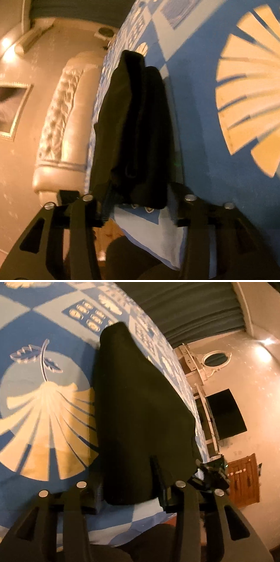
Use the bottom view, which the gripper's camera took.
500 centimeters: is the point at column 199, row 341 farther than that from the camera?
no
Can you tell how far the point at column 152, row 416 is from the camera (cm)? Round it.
around 16 centimeters
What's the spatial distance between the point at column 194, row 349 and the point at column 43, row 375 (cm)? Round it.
around 380 centimeters
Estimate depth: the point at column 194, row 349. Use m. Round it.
around 2.98 meters
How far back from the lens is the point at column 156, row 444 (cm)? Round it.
around 15 centimeters
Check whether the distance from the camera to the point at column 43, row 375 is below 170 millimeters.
yes
